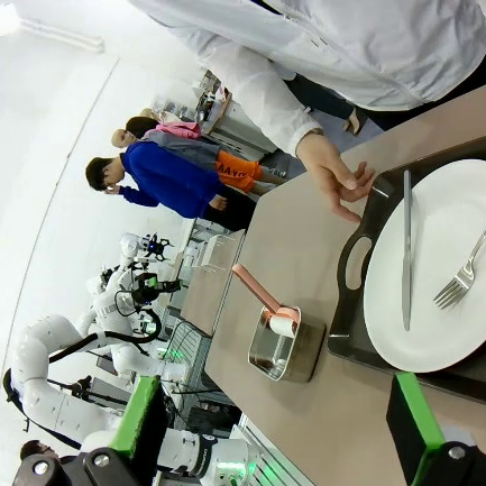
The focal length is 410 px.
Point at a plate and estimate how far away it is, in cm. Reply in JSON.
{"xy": [457, 199], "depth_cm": 45.3}
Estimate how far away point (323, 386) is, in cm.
61.5
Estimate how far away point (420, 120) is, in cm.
60.4
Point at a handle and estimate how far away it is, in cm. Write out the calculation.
Location: (267, 300)
Opposite edges: (234, 265), (277, 310)
Apparent size = √((277 - 234)² + (310 - 265)²) = 62 px
Real size ≈ 10.9 cm
Distance = focal length × real size / apparent size = 410 × 10.9 / 62 = 72.1 cm
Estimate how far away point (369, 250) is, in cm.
61.2
